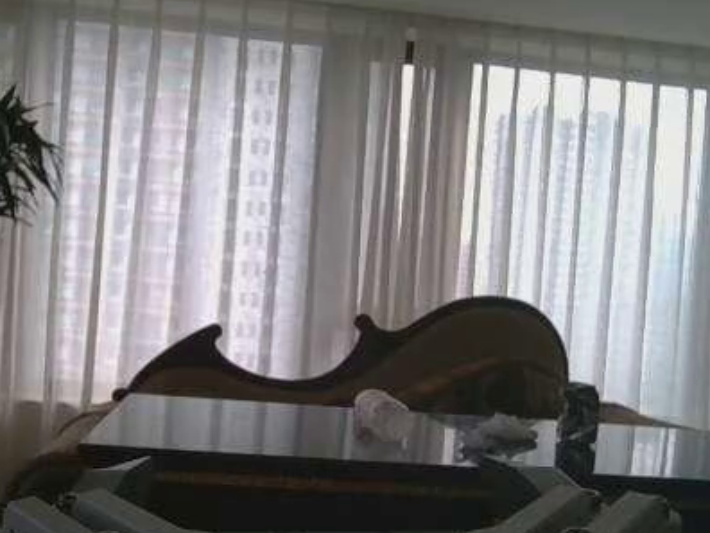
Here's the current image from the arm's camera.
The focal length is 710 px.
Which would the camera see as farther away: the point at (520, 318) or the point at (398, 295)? The point at (398, 295), I'd say.
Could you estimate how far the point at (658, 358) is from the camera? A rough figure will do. 3.5 meters, roughly.
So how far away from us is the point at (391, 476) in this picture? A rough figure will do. 0.9 meters or so.
